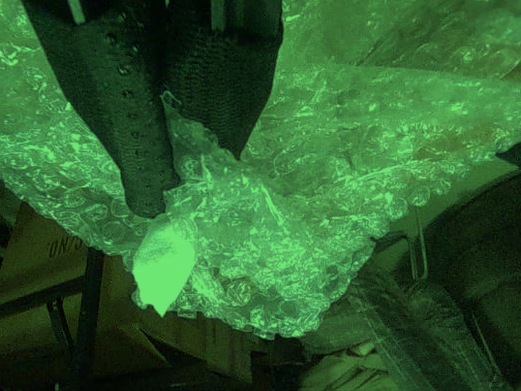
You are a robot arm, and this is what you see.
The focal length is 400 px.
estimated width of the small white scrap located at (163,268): 0.5 inches.
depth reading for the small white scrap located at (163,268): 3.4 inches.
